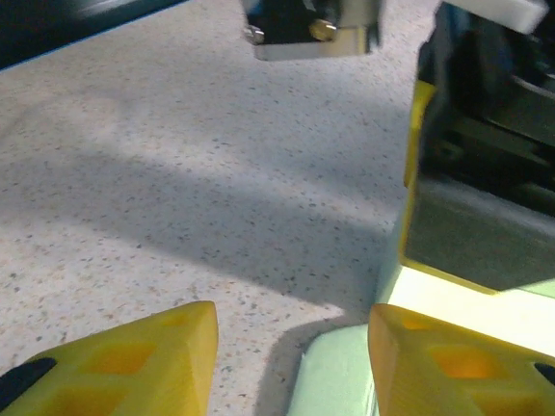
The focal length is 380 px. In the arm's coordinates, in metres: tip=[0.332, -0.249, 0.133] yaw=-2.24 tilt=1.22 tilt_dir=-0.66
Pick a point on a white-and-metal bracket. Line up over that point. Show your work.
White-and-metal bracket: pixel (315, 27)
Where the gripper would land: below the image
Offset right in the image ≈ 0.006 m
Offset up in the image ≈ 0.061 m
Image right, in the arm's axes = (cos(yaw), sin(yaw)) = (cos(-2.24), sin(-2.24)) = (-0.620, -0.784)
Image up, in the arm's axes = (-sin(yaw), cos(yaw)) = (0.784, -0.620)
Move = offset right × image right + offset up × image up = 0.006 × (-0.620, -0.784) + 0.061 × (0.784, -0.620) = (0.044, -0.043) m
Target = tip + move = (0.332, -0.249) + (0.044, -0.043) = (0.376, -0.292) m
Distance to move = √(0.044² + (-0.043)²) = 0.062 m
Already lined up (within 0.02 m)? 0.062 ≥ 0.02, so no
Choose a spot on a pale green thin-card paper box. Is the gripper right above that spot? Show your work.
Pale green thin-card paper box: pixel (332, 380)
Where the gripper would land: below the image
Offset right in the image ≈ 0.019 m
Offset up in the image ≈ 0.019 m
Image right, in the arm's axes = (cos(yaw), sin(yaw)) = (cos(-2.24), sin(-2.24)) = (-0.620, -0.784)
Image up, in the arm's axes = (-sin(yaw), cos(yaw)) = (0.784, -0.620)
Move = offset right × image right + offset up × image up = 0.019 × (-0.620, -0.784) + 0.019 × (0.784, -0.620) = (0.003, -0.027) m
Target = tip + move = (0.332, -0.249) + (0.003, -0.027) = (0.335, -0.276) m
Distance to move = √(0.003² + (-0.027)²) = 0.027 m
Lined up (within 0.02 m)? 0.027 ≥ 0.02, so no
